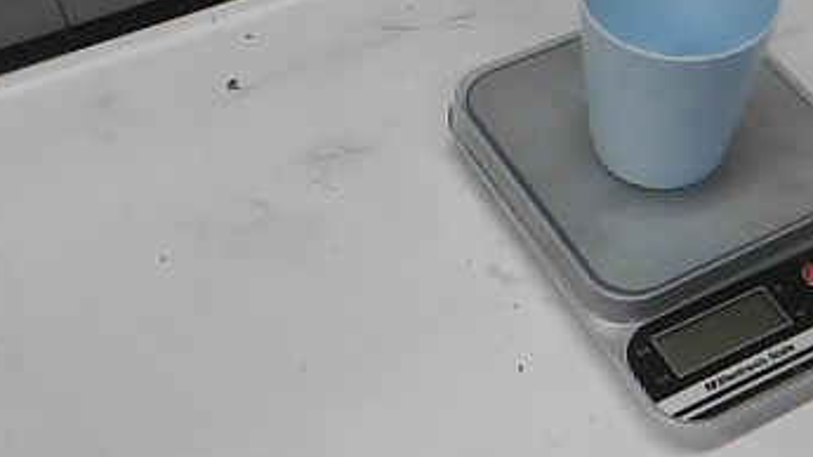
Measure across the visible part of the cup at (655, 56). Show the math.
Actual size ≈ 6.6 cm
Edge pixels: (583, 56), (762, 56)
Size in the image = 762 - 583 = 179 px
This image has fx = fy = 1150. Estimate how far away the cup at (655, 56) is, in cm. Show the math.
Depth = focal length · actual size / size in the image = 1150 · 6.6 / 179 = 42.4 cm
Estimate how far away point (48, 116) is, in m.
0.549
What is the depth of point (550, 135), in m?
0.495
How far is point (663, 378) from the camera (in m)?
0.442
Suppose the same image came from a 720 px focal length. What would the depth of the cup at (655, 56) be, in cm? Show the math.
Depth = focal length · actual size / size in the image = 720 · 6.6 / 179 = 26.5 cm
